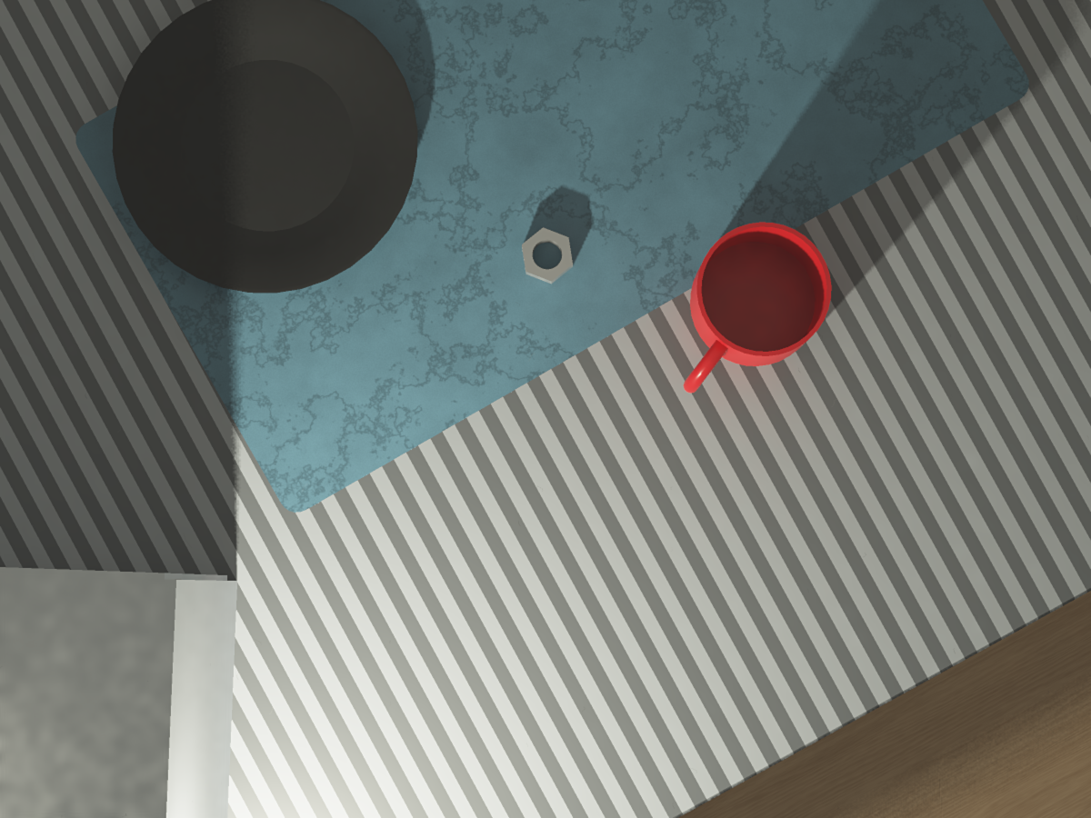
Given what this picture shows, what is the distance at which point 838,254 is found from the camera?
2114 millimetres

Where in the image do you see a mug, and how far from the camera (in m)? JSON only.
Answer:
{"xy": [757, 297], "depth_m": 2.107}

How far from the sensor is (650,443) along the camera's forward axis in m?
2.106

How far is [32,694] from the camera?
174.5 cm

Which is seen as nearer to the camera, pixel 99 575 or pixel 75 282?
pixel 99 575

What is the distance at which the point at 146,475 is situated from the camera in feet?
6.903

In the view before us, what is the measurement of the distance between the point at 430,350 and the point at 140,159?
0.770ft

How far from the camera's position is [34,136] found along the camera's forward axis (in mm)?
2117

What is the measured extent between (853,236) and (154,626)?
2.016ft

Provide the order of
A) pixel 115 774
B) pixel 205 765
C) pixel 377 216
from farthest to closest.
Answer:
pixel 377 216 > pixel 205 765 > pixel 115 774

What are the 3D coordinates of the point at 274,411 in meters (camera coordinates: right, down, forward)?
(-0.184, 0.002, 2.106)

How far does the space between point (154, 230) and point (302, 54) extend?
0.517ft

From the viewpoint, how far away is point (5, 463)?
2.104 metres

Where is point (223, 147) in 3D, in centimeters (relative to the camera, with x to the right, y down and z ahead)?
(-21.9, -17.8, 211.3)

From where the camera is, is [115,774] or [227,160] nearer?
[115,774]

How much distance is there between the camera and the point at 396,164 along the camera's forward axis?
82.58 inches

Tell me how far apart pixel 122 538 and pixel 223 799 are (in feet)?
0.628

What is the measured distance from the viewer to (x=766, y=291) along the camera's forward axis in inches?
82.98
